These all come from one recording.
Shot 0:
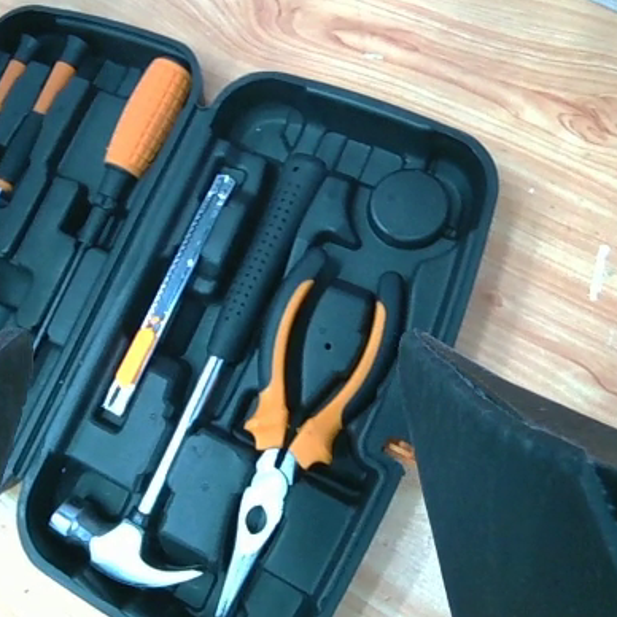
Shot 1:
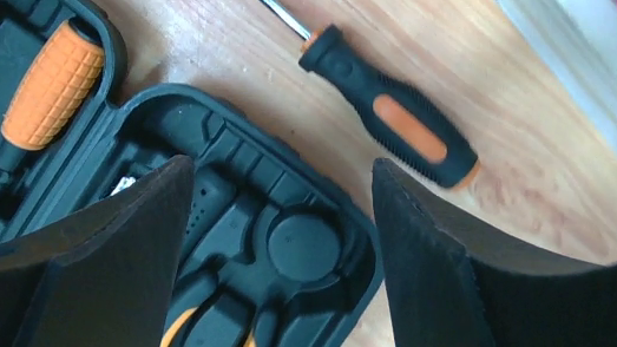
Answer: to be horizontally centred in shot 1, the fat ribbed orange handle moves right.
